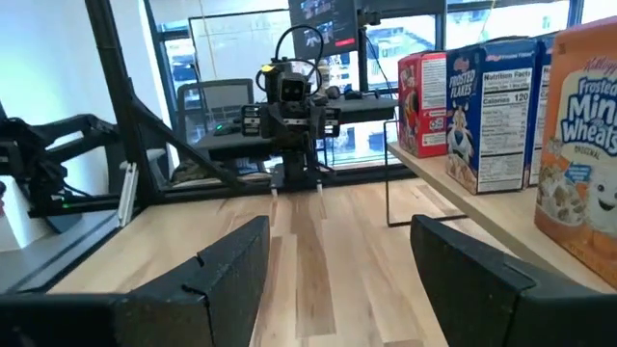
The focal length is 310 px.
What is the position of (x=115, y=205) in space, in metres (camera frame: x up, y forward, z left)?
(-0.078, 0.754, 0.486)

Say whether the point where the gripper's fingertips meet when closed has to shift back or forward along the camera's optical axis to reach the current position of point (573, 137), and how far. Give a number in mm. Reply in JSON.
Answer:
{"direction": "forward", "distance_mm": 58}

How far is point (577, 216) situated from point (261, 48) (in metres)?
3.23

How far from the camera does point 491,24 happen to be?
339.7 cm

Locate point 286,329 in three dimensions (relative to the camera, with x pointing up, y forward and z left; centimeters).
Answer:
(-16.9, 33.8, 3.0)

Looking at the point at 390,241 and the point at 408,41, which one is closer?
the point at 390,241

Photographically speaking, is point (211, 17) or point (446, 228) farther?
point (211, 17)

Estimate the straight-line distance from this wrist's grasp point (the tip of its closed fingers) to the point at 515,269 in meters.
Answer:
0.05

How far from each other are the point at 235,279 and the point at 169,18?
12.917 feet

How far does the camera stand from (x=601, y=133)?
0.15 meters

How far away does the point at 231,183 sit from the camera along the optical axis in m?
0.75

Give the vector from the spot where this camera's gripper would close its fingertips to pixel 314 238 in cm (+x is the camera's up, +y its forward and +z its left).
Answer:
(-9.1, 41.6, 1.0)

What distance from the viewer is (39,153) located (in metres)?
0.73

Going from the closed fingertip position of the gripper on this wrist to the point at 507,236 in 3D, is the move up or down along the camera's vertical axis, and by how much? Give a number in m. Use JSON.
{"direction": "down", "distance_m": 0.024}

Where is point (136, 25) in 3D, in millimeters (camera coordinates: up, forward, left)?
(1540, 3216, 1855)

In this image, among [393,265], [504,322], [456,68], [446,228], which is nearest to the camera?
[504,322]

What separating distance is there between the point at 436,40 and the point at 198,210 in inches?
137.84

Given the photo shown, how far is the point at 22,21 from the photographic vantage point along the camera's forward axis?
257.8 cm

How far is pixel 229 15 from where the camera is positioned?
3021mm

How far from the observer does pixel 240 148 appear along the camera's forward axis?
111.5 cm

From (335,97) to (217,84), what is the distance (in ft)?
2.56

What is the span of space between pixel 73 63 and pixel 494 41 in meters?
3.89

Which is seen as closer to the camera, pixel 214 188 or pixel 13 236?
pixel 214 188

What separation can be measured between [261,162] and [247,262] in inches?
42.51

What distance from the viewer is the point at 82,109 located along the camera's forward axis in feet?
10.23

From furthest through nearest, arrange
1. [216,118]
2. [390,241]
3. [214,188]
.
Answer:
[216,118] → [214,188] → [390,241]

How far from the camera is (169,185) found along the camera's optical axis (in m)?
0.86
